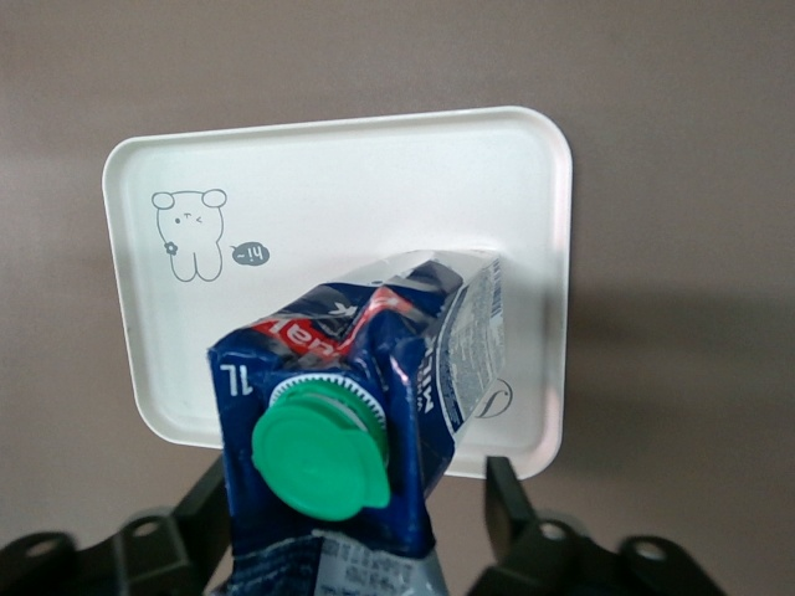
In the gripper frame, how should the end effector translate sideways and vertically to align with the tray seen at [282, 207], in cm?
Move the gripper 6.4 centimetres left and 10.1 centimetres up.

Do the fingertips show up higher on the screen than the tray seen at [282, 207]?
No.

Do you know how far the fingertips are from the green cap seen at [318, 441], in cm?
Estimated at 6.9 centimetres.

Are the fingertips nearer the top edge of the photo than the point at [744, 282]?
No.

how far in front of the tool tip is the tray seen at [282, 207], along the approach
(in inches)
6.3 inches from the fingertips.

